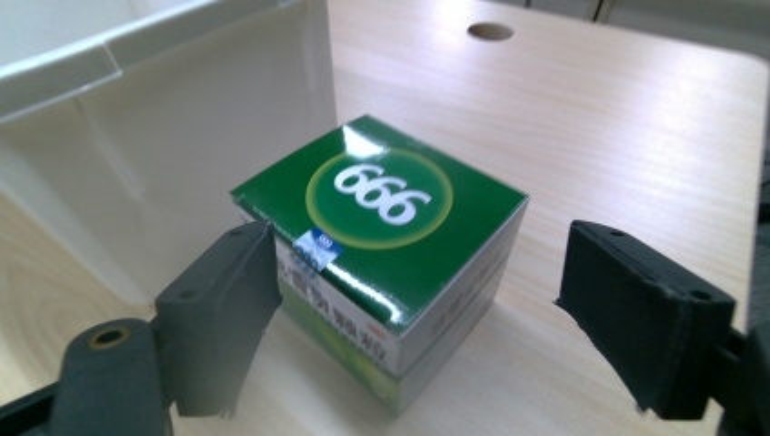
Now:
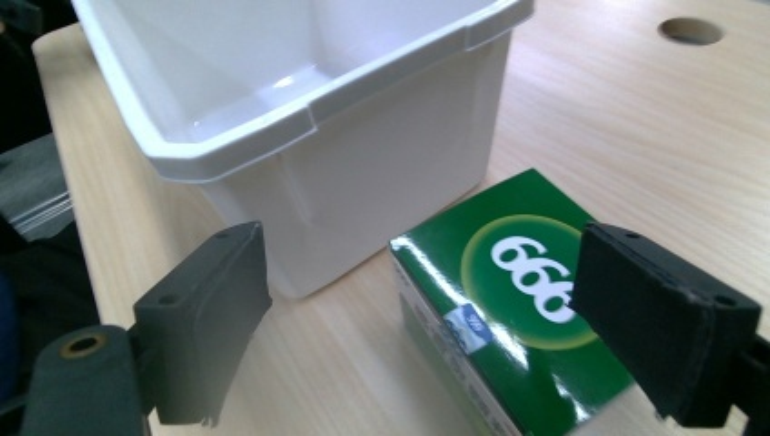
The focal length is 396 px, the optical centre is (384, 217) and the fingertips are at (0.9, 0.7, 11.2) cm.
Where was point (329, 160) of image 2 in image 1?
[150, 120]
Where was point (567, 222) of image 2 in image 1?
[405, 148]
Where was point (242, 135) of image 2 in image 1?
[16, 70]
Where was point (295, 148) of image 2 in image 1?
[97, 95]
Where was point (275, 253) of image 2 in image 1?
[102, 240]
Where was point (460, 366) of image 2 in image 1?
[320, 292]
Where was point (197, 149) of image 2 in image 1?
out of view
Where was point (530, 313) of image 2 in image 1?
[375, 222]
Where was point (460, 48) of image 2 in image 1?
[274, 3]
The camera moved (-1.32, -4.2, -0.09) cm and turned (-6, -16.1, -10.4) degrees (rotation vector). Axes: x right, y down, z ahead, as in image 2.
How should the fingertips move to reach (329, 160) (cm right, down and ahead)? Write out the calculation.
In image 1: (150, 120)
Lens distortion: small
Corrected for the turn = (150, 120) rotated by (6, 16.1, 10.4) degrees = (298, 59)
Disparity in y = 59 - 160 = -101 px
Pixels from centre = 59 - 217 = -158 px
Depth = (focal length · move down - pixels from centre · move ahead) / disparity = (396 · (-4.2) - (-158) · (-0.09)) / (-101) = (-1663.2 - 14.22) / (-101) = -1677.42 / (-101) = 16.6 cm
Right of the camera = (x - centre x) · depth / focal length = (329 - 384) · 16.6 / 396 = -2.3 cm
Down from the camera = (y - centre y) · depth / focal length = (160 - 217) · 16.6 / 396 = -2.4 cm
From the fingertips = (right, down, depth) - fingertips = (-2.3, -2.4, 16.6) - (0.9, 0.7, 11.2) = (-3.2, -3.1, 5.4) cm
Would closing now pinch that exact spot? no
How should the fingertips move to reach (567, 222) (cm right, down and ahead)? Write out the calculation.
In image 1: (405, 148)
Lens distortion: small
Corrected for the turn = (405, 148) rotated by (6, 16.1, 10.4) degrees = (540, 115)
Disparity in y = 115 - 222 = -107 px
Pixels from centre = 115 - 217 = -102 px
Depth = (focal length · move down - pixels from centre · move ahead) / disparity = (396 · (-4.2) - (-102) · (-0.09)) / (-107) = (-1663.2 - 9.18) / (-107) = -1672.38 / (-107) = 15.6 cm
Right of the camera = (x - centre x) · depth / focal length = (567 - 384) · 15.6 / 396 = 7.2 cm
Down from the camera = (y - centre y) · depth / focal length = (222 - 217) · 15.6 / 396 = 0.2 cm
From the fingertips = (right, down, depth) - fingertips = (7.2, 0.2, 15.6) - (0.9, 0.7, 11.2) = (6.3, -0.5, 4.4) cm
Would closing now pinch that exact spot? no
